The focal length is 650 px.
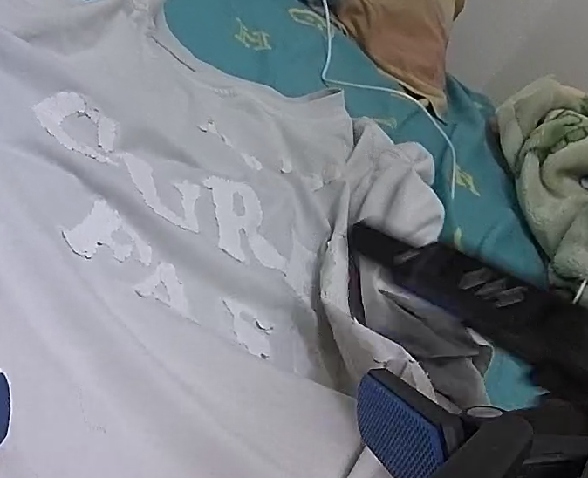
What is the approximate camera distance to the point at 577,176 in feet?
2.805

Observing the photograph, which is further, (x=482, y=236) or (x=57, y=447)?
(x=482, y=236)

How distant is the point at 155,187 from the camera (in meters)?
0.343

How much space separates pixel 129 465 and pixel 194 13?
1.642ft

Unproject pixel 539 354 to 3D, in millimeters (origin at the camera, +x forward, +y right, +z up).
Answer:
(214, 87, -40)

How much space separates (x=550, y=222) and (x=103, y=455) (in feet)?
2.362

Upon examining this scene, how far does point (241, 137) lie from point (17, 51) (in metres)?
0.190

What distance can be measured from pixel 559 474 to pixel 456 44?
4.743ft

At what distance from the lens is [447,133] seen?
918mm

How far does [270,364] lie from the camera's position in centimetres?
31.0

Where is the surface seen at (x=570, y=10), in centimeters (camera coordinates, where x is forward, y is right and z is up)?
(136.2, 66.3, 51.6)

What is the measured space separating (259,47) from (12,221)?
449 mm

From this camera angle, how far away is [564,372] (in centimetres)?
21.1

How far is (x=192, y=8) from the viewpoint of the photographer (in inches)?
24.24

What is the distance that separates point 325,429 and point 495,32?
4.351ft

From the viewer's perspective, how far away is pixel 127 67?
412 millimetres

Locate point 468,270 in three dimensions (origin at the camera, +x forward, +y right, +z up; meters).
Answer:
(0.234, 0.064, -0.012)

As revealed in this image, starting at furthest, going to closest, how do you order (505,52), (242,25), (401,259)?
(505,52), (242,25), (401,259)

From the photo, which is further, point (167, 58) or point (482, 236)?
point (482, 236)

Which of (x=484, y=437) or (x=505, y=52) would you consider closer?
(x=484, y=437)

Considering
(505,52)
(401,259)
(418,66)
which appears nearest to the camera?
(401,259)

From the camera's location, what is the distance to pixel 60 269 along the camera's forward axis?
9.79 inches

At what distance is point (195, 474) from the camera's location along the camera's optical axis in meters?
0.230
